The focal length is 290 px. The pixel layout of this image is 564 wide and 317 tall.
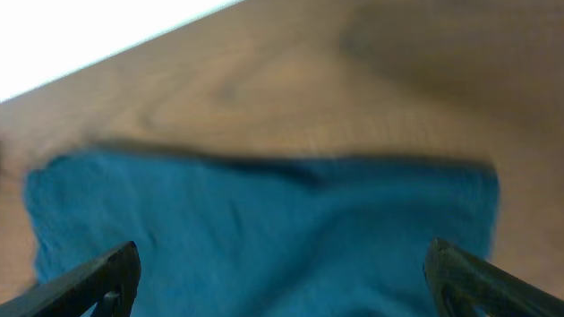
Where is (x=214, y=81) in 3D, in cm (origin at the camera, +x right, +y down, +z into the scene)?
(-7.0, -8.0, 30.0)

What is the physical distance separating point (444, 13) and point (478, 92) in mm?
70

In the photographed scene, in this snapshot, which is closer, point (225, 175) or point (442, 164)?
point (442, 164)

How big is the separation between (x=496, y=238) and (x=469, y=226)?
19 mm

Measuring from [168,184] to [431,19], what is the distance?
29.2 centimetres

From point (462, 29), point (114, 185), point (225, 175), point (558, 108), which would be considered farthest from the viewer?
point (114, 185)

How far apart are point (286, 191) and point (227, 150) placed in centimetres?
7.3

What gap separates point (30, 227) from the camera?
378mm

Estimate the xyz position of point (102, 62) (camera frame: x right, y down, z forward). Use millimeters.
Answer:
(-222, -119, 353)

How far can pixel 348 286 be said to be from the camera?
9.70 inches

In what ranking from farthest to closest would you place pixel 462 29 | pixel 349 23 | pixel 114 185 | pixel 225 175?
pixel 114 185 > pixel 225 175 > pixel 349 23 > pixel 462 29

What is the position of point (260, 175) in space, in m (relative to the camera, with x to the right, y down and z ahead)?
(-0.021, 0.016, 0.277)

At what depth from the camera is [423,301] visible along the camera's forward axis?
22.7cm

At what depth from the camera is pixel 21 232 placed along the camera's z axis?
38.3 centimetres

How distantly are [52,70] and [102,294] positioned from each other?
41.7cm

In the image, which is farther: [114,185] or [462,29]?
[114,185]

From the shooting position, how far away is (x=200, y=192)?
0.298 metres

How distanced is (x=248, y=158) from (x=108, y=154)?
0.183 metres

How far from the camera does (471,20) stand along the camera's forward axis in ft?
0.746

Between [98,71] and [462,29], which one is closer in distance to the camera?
[462,29]

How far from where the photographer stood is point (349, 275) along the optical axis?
0.247m

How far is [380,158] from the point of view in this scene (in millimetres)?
244

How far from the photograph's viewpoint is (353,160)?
251mm
